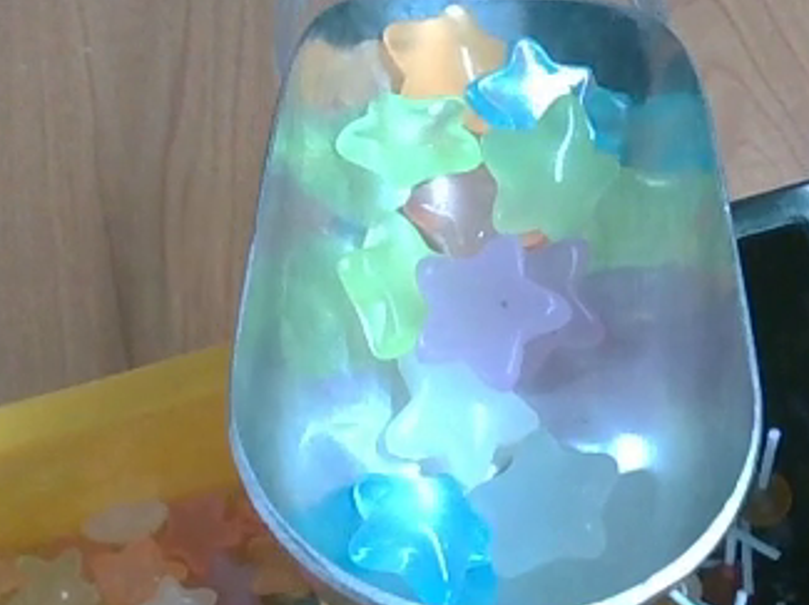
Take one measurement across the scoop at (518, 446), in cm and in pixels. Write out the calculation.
Real size ≈ 5.5 cm
Edge pixels: (232, 446), (757, 446)
Size in pixels = 757 - 232 = 525 px
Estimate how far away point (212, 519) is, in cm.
25.8
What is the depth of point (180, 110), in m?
0.304
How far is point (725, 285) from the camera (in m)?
0.115
